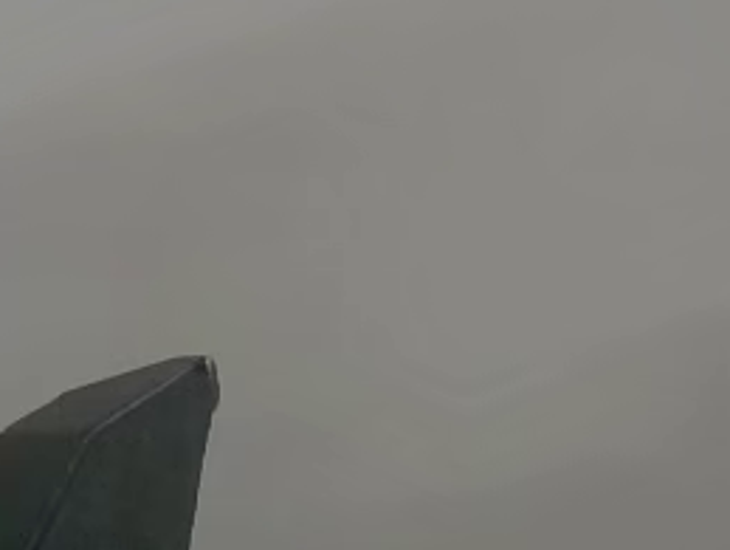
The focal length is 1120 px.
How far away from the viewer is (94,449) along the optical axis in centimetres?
7.5

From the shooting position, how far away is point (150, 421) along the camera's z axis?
0.282ft

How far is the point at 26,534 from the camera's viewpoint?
0.067 m

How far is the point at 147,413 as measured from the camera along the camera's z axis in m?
0.086
